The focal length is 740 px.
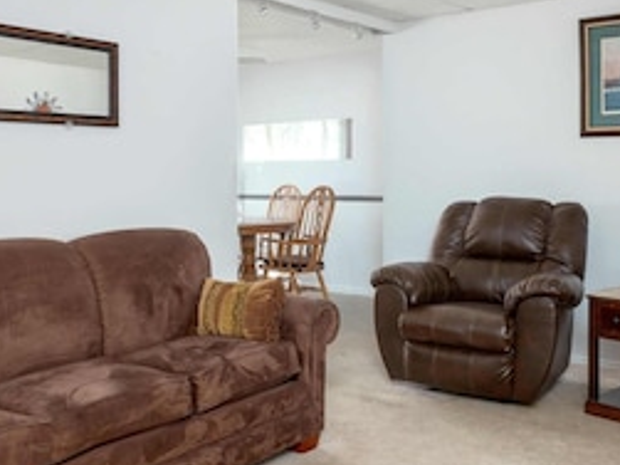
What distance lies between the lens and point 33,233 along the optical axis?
11.0ft

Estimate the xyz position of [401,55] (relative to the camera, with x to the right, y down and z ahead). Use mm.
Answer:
(694, -1338, 5488)

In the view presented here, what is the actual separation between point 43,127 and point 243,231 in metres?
2.47

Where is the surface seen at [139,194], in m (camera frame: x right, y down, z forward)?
(-0.85, -0.20, 3.79)

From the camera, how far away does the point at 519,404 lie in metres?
3.83

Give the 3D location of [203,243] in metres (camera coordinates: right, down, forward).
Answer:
(-0.55, 0.05, 3.95)

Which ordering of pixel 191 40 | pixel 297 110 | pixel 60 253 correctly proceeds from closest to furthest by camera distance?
pixel 60 253
pixel 191 40
pixel 297 110

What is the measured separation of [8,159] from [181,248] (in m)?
0.85

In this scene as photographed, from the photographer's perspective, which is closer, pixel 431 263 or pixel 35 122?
pixel 35 122

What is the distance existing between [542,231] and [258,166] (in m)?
4.10

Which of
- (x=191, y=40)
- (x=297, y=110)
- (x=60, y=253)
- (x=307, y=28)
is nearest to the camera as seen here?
(x=60, y=253)

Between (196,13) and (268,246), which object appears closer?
(196,13)

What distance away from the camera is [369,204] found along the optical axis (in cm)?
704

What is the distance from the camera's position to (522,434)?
11.3 ft

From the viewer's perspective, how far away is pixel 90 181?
357 cm

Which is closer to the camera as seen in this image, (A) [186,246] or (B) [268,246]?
(A) [186,246]

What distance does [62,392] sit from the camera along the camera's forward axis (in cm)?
251

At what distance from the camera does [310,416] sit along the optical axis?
3.22 m

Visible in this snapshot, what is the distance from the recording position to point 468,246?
4.52 metres

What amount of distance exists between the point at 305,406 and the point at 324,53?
4.68 metres

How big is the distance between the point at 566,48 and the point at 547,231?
1.24m

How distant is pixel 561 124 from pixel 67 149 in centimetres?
301

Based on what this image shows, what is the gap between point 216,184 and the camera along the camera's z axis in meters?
4.16
